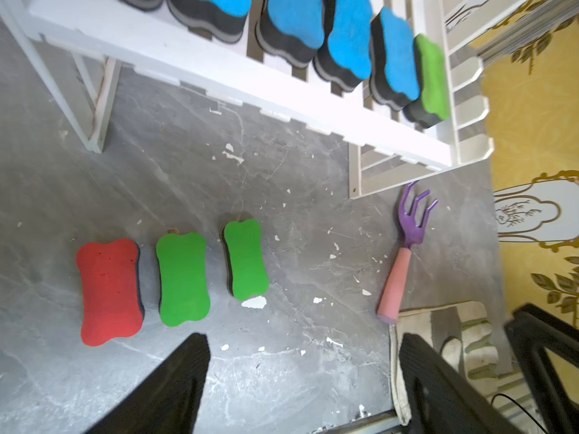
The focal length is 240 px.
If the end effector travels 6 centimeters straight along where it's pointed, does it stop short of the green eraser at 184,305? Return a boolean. True
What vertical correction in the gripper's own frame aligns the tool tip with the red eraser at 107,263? 0.029 meters down.
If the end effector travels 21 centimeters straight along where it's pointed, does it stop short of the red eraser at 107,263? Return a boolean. False
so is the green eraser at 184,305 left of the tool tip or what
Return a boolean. True
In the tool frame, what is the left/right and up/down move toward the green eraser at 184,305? 0.098 meters to the left, then 0.071 meters down.
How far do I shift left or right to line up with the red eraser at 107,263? 0.148 meters to the left.
